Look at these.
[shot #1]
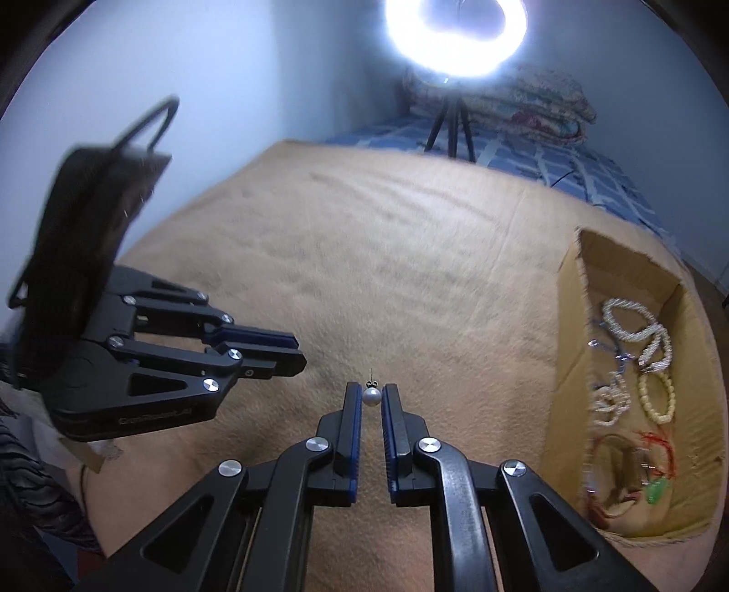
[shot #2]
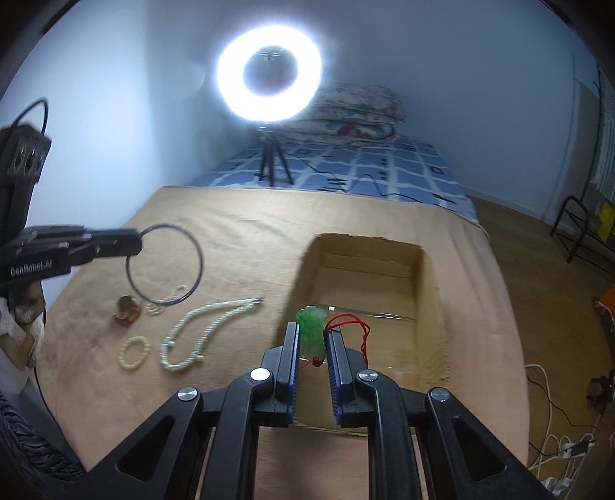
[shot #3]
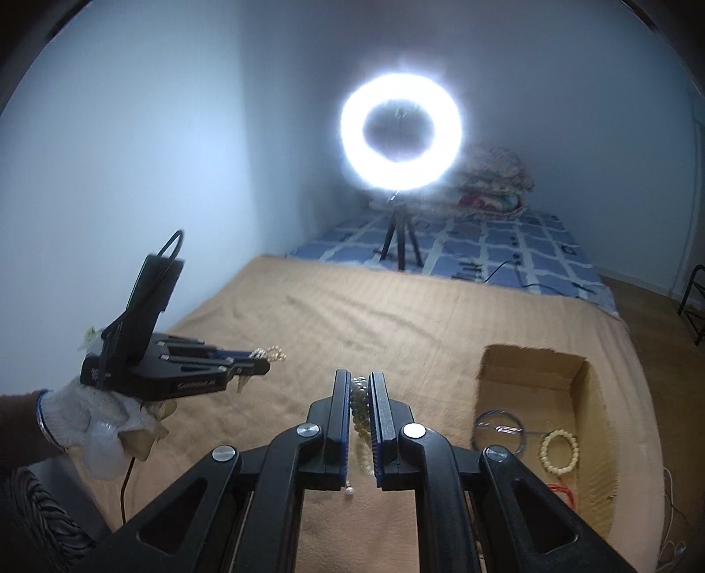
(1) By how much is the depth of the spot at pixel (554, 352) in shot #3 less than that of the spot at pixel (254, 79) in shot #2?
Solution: 7.4in
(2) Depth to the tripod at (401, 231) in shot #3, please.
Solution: 23.2in
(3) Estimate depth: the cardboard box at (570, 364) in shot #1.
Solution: 5.5in
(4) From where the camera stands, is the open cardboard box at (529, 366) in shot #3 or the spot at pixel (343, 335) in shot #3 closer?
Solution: The open cardboard box at (529, 366) in shot #3
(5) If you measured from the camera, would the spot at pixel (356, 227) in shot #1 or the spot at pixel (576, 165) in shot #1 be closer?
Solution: The spot at pixel (356, 227) in shot #1
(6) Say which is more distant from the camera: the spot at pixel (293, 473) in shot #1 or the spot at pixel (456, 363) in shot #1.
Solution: The spot at pixel (456, 363) in shot #1
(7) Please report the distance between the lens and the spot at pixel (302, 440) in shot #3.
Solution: 2.8in
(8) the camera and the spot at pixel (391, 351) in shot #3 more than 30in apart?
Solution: No
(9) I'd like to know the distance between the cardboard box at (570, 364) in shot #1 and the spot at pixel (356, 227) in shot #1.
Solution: 9.8in
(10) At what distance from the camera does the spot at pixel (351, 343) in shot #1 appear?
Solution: 7.9in
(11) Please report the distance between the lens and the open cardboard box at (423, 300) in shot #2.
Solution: 10.7in
